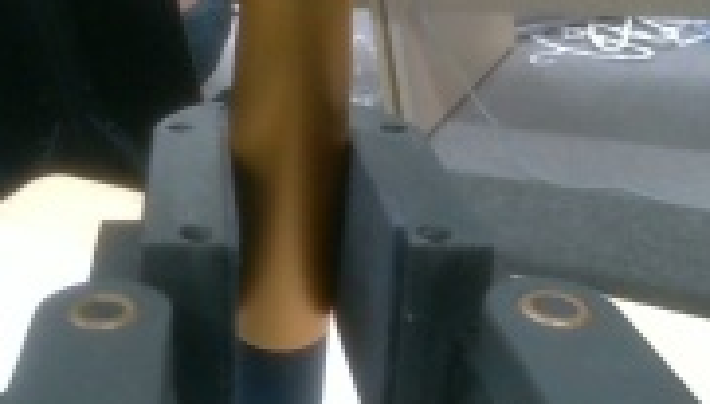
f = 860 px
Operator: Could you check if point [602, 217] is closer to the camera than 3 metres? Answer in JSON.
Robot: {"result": true}
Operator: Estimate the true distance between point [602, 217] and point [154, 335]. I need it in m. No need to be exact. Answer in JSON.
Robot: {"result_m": 1.7}
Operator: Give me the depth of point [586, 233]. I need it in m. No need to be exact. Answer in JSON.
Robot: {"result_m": 1.7}
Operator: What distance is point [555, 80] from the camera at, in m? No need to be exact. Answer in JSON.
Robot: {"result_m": 2.2}
